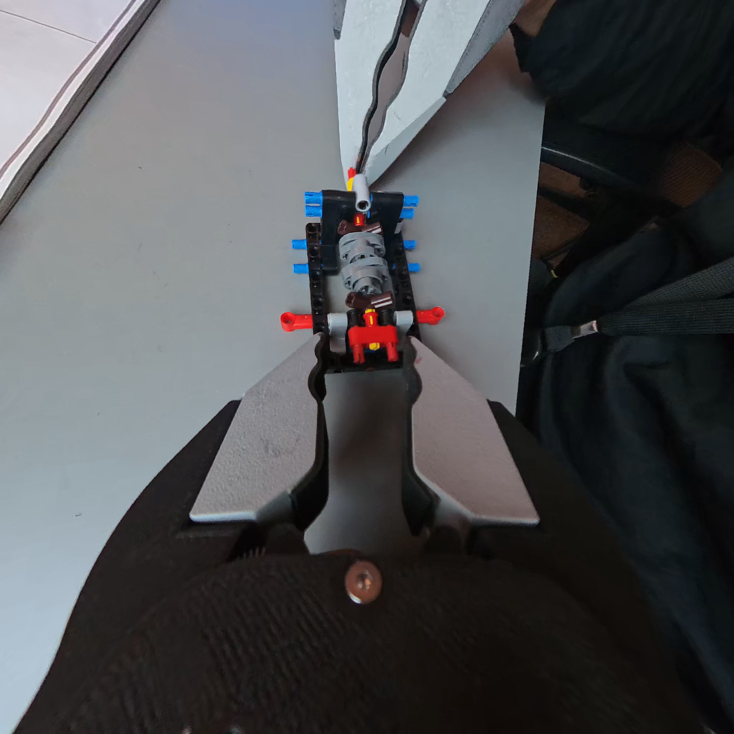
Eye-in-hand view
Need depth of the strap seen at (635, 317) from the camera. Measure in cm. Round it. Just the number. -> 17
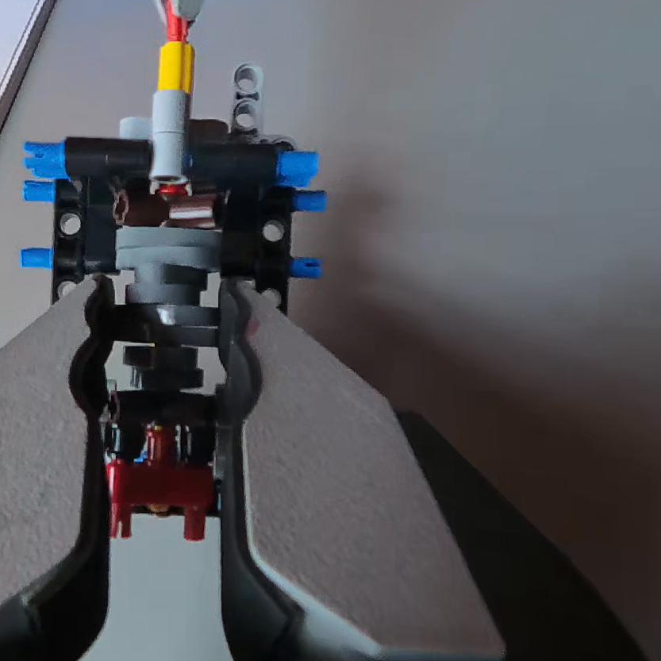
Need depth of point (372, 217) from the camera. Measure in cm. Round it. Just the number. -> 20
